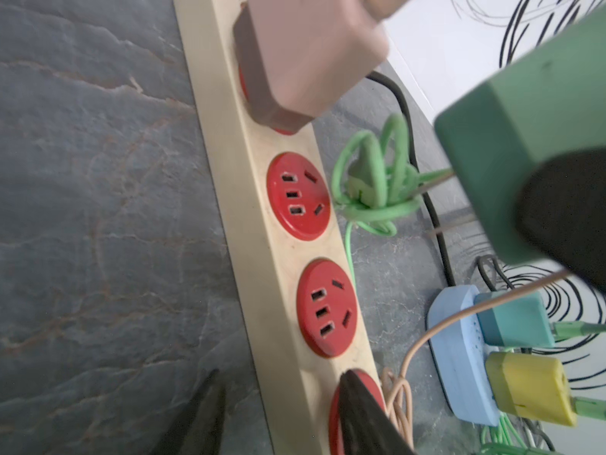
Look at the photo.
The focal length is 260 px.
**If one person said the strip at [274, 247] is left of the green plug at [538, 119] and another said the green plug at [538, 119] is left of the strip at [274, 247], which claim would be right, the second claim or the first claim?
A. the first claim
B. the second claim**
A

**If this picture were rotated 90 degrees counterclockwise, which of the green plug at [538, 119] or the strip at [274, 247] would be further left?
A. the strip
B. the green plug**
B

**Suppose a haze effect is added that grows stronger toward the bottom of the picture; which of the green plug at [538, 119] or the strip at [274, 247] looks hazier?
A. the strip
B. the green plug**
A

**From the viewpoint of someone facing the lens, which side is the strip at [274, 247] on when compared to the green plug at [538, 119], right or left?
A. left
B. right**
B

**Towing the green plug at [538, 119] and the strip at [274, 247] away from the lens together, is the strip at [274, 247] the trailing one?
A. yes
B. no**
B

**If someone denied that the green plug at [538, 119] is farther from the camera than the strip at [274, 247], would they be wrong or right?
A. wrong
B. right**
B

